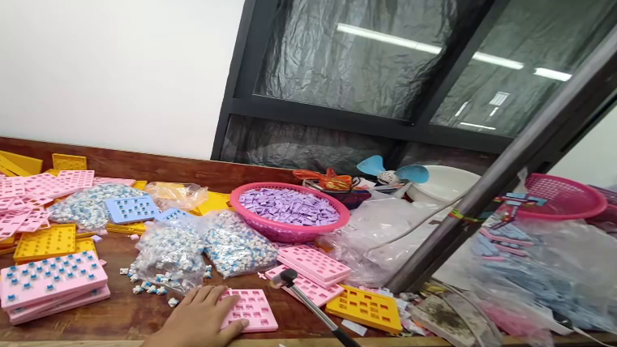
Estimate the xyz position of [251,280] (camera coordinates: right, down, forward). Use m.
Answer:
(-0.117, 0.313, 0.532)

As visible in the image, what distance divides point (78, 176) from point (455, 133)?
57.33 inches

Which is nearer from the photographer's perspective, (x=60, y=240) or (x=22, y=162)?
(x=60, y=240)

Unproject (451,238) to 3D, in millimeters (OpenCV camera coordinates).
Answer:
(262, 171, 590)

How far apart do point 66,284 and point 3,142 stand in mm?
753

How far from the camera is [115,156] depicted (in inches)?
29.26

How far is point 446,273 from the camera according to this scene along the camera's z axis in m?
0.688

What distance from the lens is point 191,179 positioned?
881 mm

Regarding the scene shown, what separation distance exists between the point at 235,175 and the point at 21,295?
751 millimetres

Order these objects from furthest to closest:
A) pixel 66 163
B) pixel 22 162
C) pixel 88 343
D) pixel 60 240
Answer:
1. pixel 66 163
2. pixel 22 162
3. pixel 60 240
4. pixel 88 343

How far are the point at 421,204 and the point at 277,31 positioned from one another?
3.121ft

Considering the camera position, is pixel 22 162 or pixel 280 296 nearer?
pixel 280 296

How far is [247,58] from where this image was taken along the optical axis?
2.703 ft

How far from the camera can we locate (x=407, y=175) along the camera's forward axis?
1060 millimetres

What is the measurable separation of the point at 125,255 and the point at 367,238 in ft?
1.854

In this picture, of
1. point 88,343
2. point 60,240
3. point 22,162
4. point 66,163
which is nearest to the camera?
point 88,343

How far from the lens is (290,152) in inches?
43.53

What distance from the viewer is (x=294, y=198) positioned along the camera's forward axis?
2.779 ft

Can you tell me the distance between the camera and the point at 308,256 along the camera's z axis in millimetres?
627

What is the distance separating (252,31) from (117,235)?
873 millimetres

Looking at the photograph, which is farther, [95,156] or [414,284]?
[95,156]

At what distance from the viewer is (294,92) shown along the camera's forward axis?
1.035 metres

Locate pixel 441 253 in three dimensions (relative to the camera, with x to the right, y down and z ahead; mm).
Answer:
(257, 219, 611)
